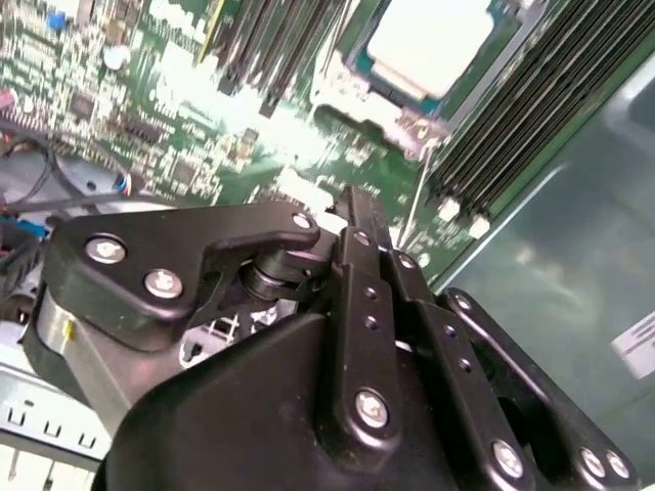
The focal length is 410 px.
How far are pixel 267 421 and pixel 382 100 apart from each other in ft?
0.547

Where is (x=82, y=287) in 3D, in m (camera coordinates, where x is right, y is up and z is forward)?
(-0.041, -0.008, 0.067)

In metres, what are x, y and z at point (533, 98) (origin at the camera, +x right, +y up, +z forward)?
(0.100, 0.069, 0.193)

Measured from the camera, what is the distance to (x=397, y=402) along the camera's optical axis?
6.9 centimetres

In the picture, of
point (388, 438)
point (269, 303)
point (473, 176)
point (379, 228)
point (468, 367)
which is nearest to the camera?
point (388, 438)

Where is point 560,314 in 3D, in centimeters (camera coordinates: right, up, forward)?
(9.6, -3.0, 16.5)

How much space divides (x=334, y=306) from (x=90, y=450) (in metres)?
0.218

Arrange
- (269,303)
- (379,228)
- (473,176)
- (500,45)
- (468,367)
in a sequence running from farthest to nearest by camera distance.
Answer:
(473,176) > (500,45) > (379,228) > (269,303) > (468,367)

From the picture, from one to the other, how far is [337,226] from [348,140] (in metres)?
0.084

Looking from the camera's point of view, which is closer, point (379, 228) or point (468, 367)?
point (468, 367)

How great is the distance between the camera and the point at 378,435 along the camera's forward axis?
61mm

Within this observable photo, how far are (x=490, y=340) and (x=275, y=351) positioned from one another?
0.214ft

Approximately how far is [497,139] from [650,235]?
83 millimetres

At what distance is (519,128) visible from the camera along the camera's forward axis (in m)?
0.201

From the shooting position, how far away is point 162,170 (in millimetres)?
224

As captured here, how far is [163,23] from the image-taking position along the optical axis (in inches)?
7.24

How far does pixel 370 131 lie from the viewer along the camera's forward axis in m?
0.207

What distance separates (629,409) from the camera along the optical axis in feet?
0.411

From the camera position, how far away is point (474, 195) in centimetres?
21.9

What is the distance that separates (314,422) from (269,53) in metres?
0.169

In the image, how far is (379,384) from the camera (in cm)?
7.1

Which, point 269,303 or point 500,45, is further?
point 500,45

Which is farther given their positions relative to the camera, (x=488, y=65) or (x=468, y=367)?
(x=488, y=65)
